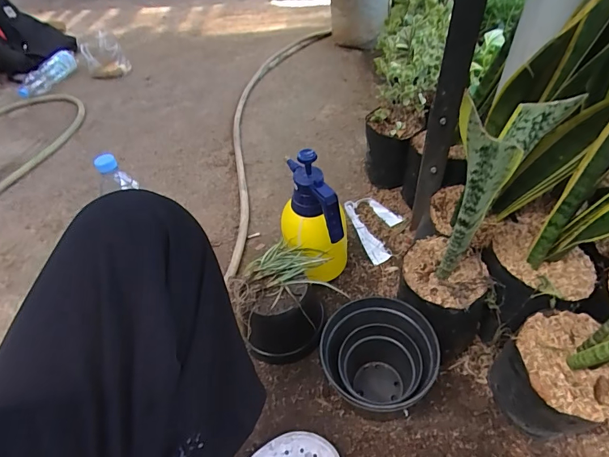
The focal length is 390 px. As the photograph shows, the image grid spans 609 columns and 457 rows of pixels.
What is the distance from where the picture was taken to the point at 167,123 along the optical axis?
1.352 metres

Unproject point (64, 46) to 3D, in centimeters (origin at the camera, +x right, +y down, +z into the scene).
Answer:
(-98.0, -74.6, 163.1)

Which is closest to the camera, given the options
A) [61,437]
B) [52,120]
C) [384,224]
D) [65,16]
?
[61,437]

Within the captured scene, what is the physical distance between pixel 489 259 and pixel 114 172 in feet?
2.148

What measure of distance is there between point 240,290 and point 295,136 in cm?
71.2

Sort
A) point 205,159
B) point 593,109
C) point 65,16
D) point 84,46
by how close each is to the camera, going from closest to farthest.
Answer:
1. point 593,109
2. point 205,159
3. point 84,46
4. point 65,16

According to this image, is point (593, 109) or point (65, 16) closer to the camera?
point (593, 109)

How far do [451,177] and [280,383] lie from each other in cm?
55.7

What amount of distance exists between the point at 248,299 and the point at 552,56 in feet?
1.830

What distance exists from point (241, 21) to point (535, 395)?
6.721 feet

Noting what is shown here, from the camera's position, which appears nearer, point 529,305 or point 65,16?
point 529,305

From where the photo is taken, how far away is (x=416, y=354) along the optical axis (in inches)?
23.65

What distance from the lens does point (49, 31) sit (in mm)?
1631

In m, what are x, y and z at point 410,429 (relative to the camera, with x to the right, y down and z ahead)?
(0.173, 0.326, 0.638)

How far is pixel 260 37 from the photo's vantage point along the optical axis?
1.761m

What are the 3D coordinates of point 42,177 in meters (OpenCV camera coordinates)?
(-0.783, -0.154, 1.207)

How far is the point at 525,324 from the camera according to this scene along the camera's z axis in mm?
568

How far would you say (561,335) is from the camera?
1.812 feet

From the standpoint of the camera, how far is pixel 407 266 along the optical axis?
0.667 m

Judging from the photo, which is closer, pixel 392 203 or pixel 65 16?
pixel 392 203

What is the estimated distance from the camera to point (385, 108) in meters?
0.990

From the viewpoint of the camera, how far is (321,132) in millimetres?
1277

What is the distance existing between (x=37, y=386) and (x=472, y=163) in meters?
0.482
